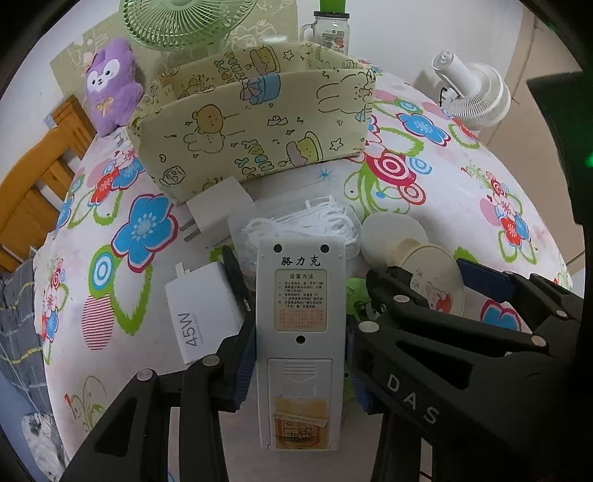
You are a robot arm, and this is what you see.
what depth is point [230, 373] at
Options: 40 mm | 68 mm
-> 68 mm
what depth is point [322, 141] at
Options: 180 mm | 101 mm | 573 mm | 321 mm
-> 180 mm
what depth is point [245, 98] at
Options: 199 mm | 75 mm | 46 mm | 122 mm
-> 122 mm
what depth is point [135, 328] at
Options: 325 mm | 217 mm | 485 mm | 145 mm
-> 145 mm
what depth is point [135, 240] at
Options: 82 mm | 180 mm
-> 180 mm
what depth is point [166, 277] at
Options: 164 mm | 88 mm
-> 164 mm
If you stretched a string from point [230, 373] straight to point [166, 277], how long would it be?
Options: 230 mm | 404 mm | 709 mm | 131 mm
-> 131 mm
